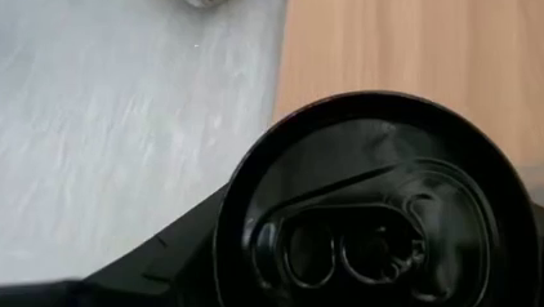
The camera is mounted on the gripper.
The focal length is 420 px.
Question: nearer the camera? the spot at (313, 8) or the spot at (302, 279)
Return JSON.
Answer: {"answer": "spot at (302, 279)"}

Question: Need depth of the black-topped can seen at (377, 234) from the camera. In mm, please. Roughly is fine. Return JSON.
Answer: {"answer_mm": 75}

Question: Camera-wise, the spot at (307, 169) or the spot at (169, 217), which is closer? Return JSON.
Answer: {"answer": "spot at (307, 169)"}

